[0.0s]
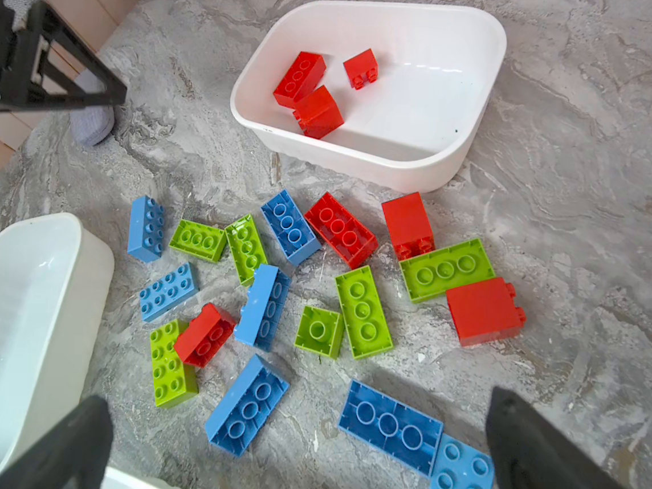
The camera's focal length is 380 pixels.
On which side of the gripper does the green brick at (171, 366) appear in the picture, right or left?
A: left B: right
A

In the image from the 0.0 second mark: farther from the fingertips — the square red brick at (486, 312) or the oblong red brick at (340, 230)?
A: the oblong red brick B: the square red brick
A

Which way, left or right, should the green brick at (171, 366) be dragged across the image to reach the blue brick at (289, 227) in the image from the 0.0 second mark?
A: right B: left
A

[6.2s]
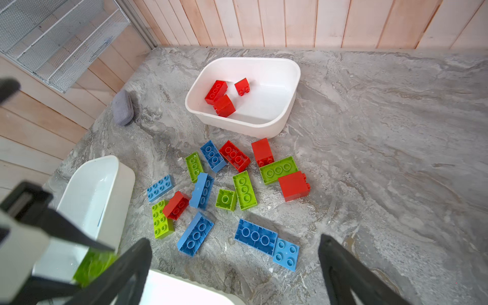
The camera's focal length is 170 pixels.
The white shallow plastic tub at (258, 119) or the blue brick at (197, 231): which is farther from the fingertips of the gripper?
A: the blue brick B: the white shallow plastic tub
B

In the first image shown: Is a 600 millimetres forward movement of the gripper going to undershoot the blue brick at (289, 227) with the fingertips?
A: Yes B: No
B

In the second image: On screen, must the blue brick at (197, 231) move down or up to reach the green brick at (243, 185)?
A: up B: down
A

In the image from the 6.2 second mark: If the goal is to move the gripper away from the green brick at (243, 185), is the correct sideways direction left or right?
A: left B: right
A

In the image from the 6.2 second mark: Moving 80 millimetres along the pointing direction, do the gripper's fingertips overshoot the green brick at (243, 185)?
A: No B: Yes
A

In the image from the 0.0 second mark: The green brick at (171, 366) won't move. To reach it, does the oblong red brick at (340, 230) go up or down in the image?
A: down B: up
A

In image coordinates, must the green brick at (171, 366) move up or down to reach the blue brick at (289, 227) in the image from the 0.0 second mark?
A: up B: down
A

